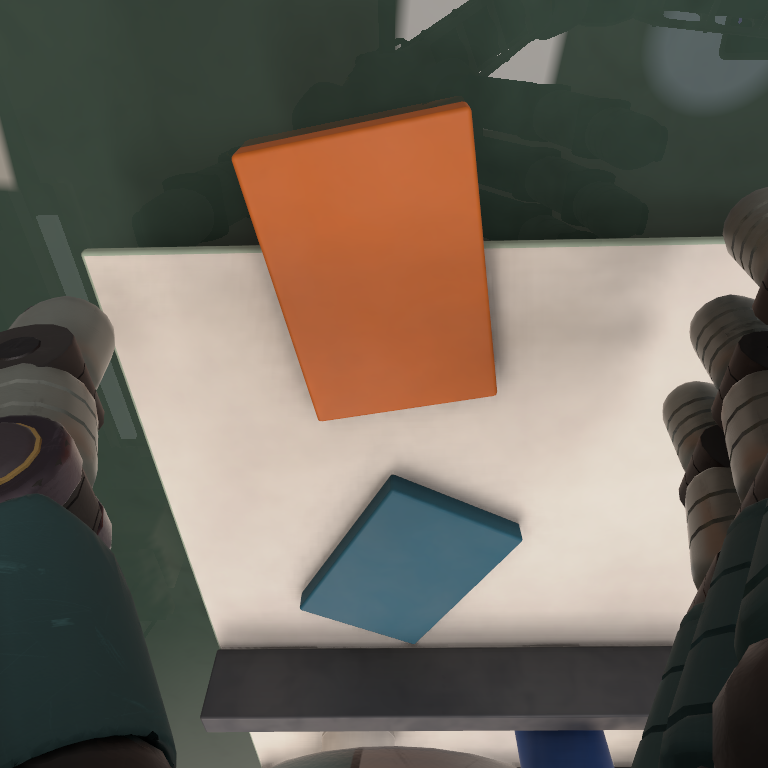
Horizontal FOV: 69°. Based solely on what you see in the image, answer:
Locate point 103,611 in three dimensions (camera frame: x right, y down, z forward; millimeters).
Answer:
(-50, 40, 99)

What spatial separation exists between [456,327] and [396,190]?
0.216ft

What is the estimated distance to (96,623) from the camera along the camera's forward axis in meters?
0.096

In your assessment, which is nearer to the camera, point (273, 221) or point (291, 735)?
point (273, 221)

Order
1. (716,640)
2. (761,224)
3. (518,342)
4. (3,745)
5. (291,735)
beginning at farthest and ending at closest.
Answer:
(291,735)
(518,342)
(761,224)
(716,640)
(3,745)

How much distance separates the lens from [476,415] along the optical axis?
0.295 metres

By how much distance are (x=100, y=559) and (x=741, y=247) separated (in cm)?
18.8

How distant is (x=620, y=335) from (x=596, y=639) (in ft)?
0.873

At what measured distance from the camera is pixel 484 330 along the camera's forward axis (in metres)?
0.249

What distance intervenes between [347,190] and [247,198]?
3.9 cm

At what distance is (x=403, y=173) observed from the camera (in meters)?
0.210

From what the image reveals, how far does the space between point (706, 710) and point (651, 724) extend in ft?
0.147

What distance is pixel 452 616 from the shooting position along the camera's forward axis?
401 mm

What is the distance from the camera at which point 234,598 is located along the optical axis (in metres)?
0.390

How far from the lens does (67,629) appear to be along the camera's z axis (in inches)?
3.61

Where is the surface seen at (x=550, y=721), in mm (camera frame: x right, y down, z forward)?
(114, 231, 383)

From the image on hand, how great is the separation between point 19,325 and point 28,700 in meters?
0.138

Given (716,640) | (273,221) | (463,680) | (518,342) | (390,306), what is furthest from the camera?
(463,680)

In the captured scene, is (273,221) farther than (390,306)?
No

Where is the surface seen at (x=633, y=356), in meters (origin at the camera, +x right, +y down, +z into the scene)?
(0.122, -0.013, 0.273)

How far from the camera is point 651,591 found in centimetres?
38.3

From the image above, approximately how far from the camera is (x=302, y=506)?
1.102ft

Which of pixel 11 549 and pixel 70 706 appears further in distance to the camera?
pixel 11 549
